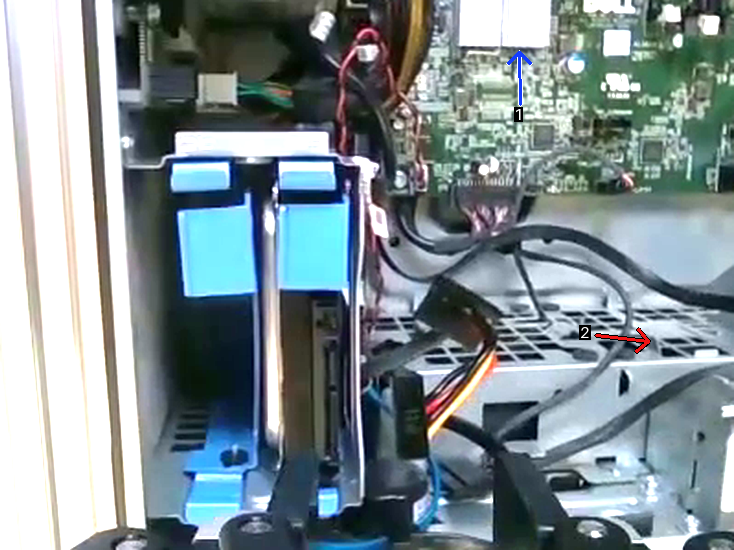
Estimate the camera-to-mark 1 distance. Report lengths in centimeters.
35.1
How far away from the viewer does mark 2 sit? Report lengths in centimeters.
33.3
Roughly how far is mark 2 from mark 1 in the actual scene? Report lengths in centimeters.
14.9
